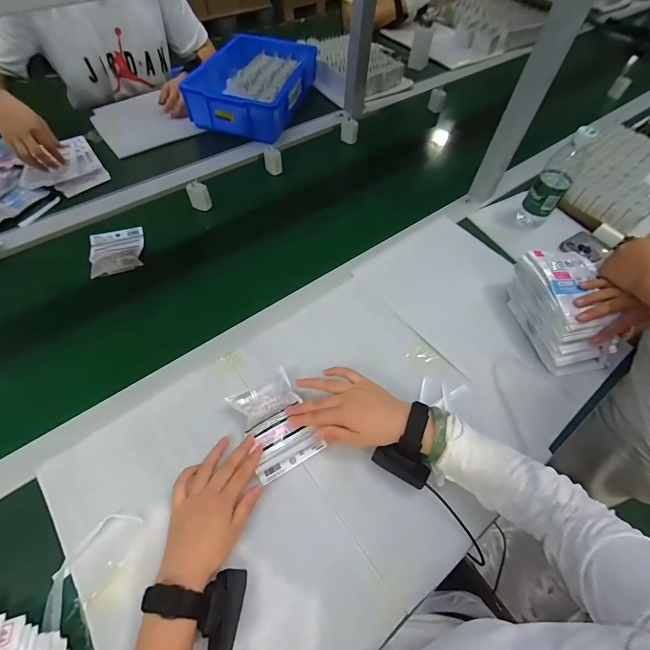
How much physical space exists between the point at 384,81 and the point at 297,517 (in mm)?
1125

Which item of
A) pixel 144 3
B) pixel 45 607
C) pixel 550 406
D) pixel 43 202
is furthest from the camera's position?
pixel 144 3

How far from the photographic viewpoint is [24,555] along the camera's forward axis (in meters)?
0.500

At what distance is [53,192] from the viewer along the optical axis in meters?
0.713

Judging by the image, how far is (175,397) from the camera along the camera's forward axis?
49.1cm

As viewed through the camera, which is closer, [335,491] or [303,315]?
[335,491]

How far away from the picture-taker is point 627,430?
51.0 cm

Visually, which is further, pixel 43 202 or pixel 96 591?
pixel 43 202

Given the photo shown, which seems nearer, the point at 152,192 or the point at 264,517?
the point at 264,517

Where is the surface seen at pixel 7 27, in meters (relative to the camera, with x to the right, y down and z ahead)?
(-0.678, -0.635, 0.714)

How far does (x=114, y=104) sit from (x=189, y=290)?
2.405 feet

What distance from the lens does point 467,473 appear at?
0.385 m

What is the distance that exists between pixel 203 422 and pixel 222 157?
2.122 ft

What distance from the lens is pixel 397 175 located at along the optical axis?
103.4 cm

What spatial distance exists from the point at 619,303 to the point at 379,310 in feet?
1.141

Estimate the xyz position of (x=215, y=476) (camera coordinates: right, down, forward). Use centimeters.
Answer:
(-13.6, 18.8, 41.5)

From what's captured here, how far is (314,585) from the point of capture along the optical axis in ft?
1.286

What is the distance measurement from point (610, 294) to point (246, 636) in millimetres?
638

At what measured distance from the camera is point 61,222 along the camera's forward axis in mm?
685

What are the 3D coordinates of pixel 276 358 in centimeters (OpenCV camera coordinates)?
(-7.6, 5.2, 52.7)

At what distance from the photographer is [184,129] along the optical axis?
2.857 feet

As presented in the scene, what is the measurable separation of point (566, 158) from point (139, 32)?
3.493 feet

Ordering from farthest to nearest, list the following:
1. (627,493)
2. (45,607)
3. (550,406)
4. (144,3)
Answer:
(144,3), (627,493), (550,406), (45,607)
